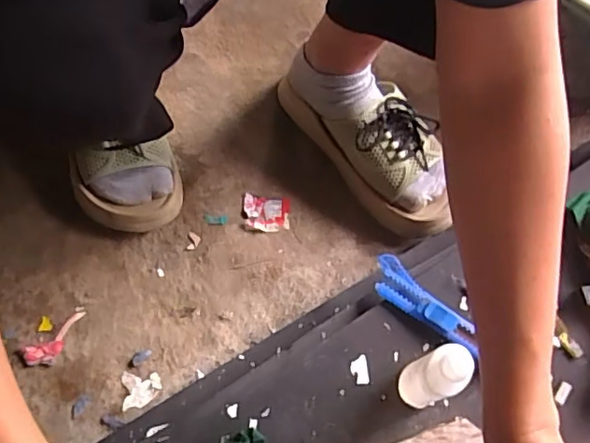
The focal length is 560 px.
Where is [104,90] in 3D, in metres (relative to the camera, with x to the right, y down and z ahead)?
(-0.088, -0.061, 0.254)

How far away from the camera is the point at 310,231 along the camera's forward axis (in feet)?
1.893

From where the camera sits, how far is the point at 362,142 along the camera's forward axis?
53.9cm

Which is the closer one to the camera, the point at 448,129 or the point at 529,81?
the point at 529,81

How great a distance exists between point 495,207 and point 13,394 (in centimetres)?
29.9

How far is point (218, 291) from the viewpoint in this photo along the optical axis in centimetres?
54.7

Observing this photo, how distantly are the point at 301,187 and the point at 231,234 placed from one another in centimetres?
9.0

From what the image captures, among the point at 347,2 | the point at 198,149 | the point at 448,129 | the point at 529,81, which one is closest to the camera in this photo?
the point at 529,81

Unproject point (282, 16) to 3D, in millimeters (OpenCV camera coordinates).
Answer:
(-16, -255, 695)

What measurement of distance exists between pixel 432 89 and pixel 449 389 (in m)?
0.369

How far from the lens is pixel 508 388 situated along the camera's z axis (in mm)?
323

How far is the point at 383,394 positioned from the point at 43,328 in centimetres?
31.5

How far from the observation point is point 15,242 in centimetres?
54.6

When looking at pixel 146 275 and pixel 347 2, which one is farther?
pixel 146 275

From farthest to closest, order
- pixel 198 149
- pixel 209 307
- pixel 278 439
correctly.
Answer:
pixel 198 149 → pixel 209 307 → pixel 278 439

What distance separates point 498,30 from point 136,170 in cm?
36.4

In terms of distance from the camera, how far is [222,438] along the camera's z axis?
1.436ft

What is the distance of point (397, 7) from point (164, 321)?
1.151 feet

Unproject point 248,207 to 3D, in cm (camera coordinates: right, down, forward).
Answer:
(-4.9, -1.5, 58.3)

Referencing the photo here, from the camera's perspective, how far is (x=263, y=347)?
0.507 meters

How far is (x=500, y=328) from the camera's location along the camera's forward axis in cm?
32.4

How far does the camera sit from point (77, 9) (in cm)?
23.7

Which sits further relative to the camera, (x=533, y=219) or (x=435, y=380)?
(x=435, y=380)
